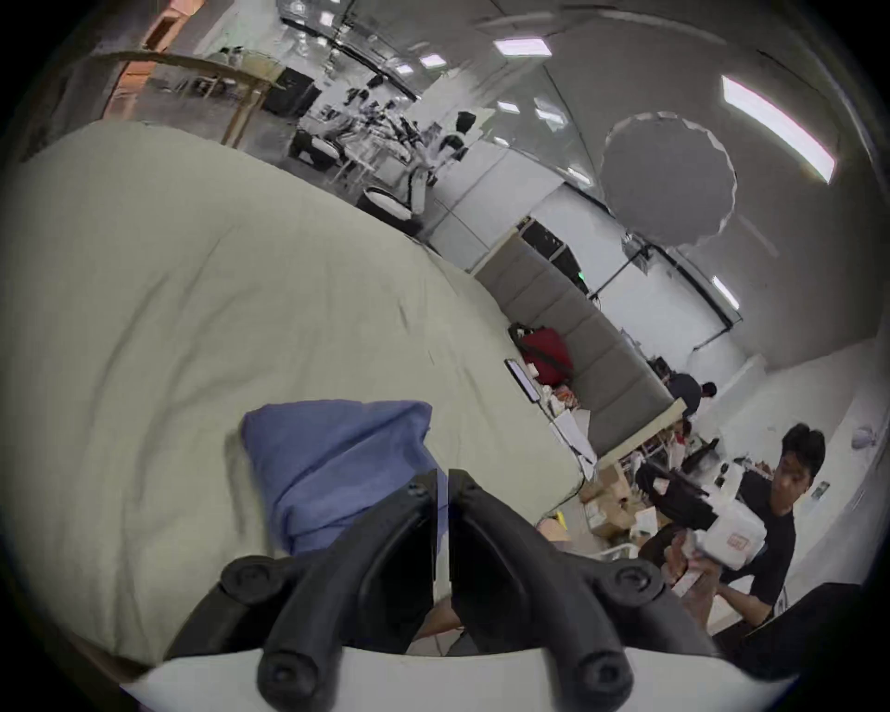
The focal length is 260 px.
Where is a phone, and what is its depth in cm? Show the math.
Position in the image: (514, 367)
Opposite edges: (508, 359), (538, 401)
Apparent span = sqrt((538 - 508)**2 + (401 - 359)**2) = 52 px
Real span ~ 16.5 cm
Distance from the camera = focal length * real span / apparent span = 260 * 16.5 / 52 = 82.5 cm
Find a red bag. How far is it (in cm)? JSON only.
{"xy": [542, 347], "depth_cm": 95.9}
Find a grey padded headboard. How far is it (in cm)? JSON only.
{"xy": [616, 384], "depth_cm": 85.1}
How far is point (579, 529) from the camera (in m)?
1.41
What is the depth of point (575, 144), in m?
5.77
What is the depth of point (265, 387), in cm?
22.5
